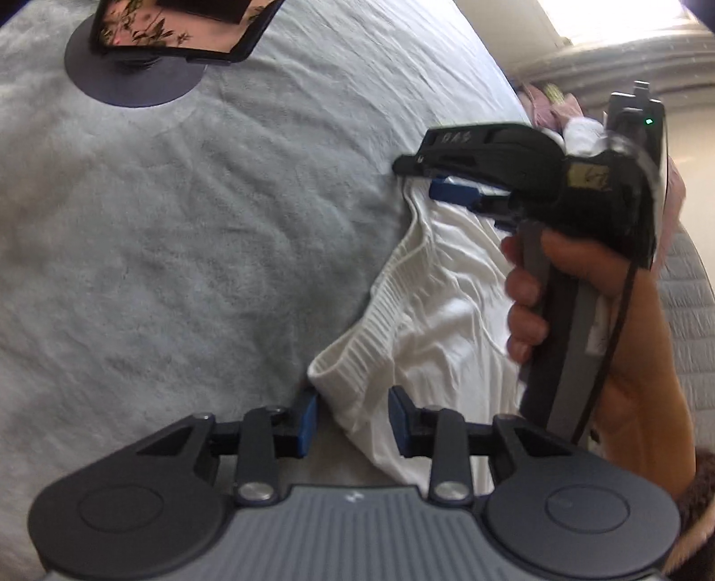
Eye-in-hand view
What's the distance from my viewpoint to the point at column 285, row 283?
(1) 73 centimeters (2) 158 centimeters (3) 16 centimeters (4) 34 centimeters
Answer: 3
The point at column 226, row 392 is how far from the camera?
(1) 6 centimeters (2) 13 centimeters
Answer: 2
Estimate the distance between the camera and the point at column 384, row 77.
(1) 50 centimeters (2) 26 centimeters
Answer: 2
What's the distance to the point at column 453, row 142 from the camera position?
(1) 24 centimeters (2) 16 centimeters
Answer: 2
how far is it the point at column 508, row 48 to the point at column 360, row 460
(1) 137 centimeters (2) 39 centimeters (3) 73 centimeters (4) 256 centimeters
Answer: 4
I need to know: is the point at column 508, row 48 over 100 centimeters from the camera?
(1) Yes (2) No
Answer: 1
